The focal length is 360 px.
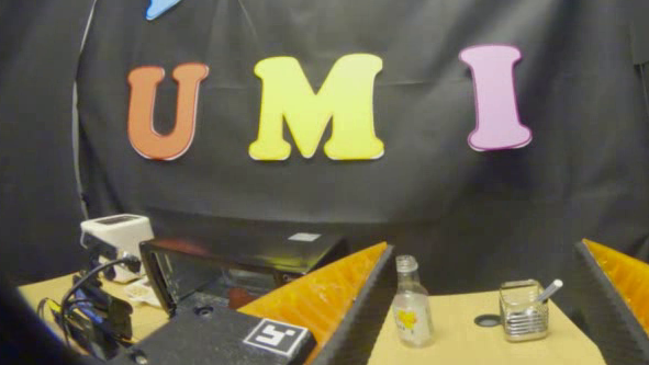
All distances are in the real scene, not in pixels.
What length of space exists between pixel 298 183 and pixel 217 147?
0.819 ft

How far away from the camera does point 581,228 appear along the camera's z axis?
716 mm

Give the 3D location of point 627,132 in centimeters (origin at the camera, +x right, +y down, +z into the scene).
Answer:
(74.8, -11.6, 63.2)

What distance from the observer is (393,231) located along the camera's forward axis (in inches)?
33.19

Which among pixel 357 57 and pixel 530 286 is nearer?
pixel 530 286

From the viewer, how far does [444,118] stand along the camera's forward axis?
789 mm

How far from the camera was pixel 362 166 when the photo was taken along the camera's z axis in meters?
0.849

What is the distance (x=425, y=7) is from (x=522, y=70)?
32.4 centimetres

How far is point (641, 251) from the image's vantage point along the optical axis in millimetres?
645

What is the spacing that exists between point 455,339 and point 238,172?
26.07 inches

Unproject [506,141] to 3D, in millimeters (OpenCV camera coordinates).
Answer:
(432, -104, 752)

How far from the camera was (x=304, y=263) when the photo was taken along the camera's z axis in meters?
0.527

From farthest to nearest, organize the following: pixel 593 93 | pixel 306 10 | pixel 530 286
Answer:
pixel 306 10, pixel 593 93, pixel 530 286

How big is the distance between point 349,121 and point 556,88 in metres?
0.541

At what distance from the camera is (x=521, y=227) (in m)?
0.763

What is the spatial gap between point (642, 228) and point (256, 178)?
3.364 feet

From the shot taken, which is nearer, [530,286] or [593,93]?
[530,286]

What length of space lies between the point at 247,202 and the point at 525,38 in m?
0.869

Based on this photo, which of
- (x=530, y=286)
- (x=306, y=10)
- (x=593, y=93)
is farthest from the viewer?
(x=306, y=10)

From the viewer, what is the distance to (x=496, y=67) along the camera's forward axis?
740 millimetres

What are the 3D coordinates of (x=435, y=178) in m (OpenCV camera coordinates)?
(0.262, -0.010, 0.806)

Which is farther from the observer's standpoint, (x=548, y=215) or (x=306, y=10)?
(x=306, y=10)

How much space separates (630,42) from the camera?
0.593 metres
